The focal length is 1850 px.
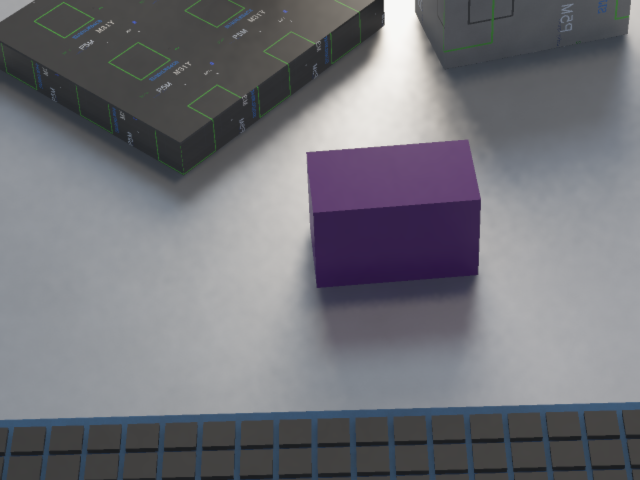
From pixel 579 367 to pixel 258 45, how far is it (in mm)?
304

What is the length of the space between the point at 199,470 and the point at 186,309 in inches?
4.96

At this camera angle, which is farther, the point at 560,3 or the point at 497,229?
the point at 560,3

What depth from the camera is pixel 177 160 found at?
1081mm

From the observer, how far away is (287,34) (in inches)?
44.89

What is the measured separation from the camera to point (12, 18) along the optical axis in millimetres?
1162

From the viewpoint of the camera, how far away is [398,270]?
1011mm

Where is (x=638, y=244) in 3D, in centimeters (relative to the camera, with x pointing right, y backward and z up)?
(17.8, -103.2, -0.3)

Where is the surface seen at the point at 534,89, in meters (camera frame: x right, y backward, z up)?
(0.131, -1.134, 0.092)

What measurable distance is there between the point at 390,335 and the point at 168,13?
11.46 inches

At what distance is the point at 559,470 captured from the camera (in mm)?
899

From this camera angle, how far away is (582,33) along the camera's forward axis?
1.16 metres

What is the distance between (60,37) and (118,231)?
6.25 inches

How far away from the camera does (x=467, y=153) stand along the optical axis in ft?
3.30

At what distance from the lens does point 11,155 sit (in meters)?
1.10

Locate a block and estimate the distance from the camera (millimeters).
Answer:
(393, 213), 981 millimeters

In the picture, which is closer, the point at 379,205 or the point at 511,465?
the point at 511,465

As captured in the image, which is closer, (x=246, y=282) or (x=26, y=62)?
(x=246, y=282)
